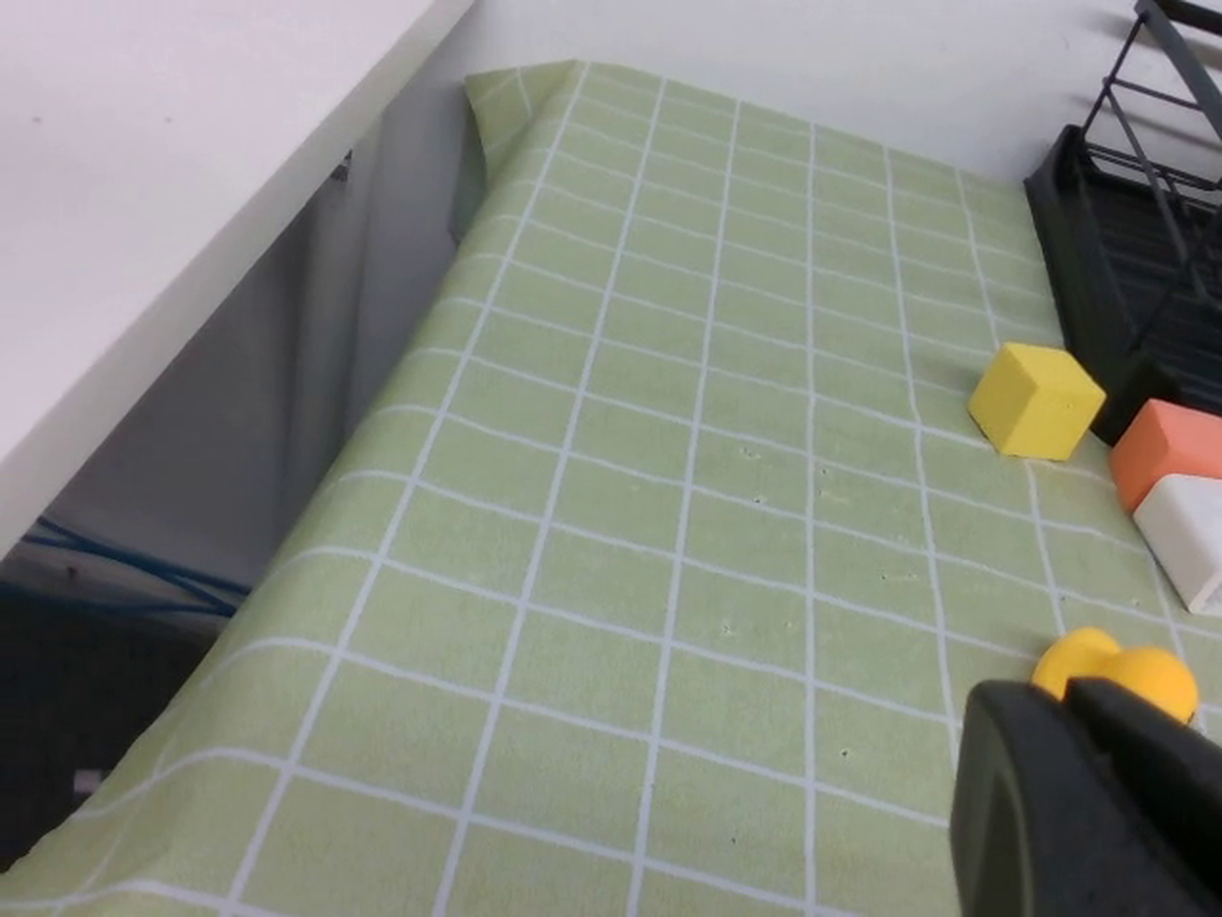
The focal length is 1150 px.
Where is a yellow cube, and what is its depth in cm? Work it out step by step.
Position in the image: (1035, 402)
Opposite edges: (983, 373), (1085, 433)
Apparent span = sqrt((1085 - 983)^2 + (433 - 373)^2) = 118 px
Physical span ≈ 4.9 cm
Depth = focal length * physical span / apparent span = 1150 * 4.9 / 118 = 47.8 cm
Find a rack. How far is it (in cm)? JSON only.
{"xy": [1125, 230], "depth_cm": 67.5}
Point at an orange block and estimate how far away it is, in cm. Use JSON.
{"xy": [1169, 447], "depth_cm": 47.1}
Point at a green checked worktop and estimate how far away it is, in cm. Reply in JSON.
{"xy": [707, 514], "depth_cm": 42.2}
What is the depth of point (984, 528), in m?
0.456
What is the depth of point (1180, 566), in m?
0.452
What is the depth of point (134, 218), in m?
0.408
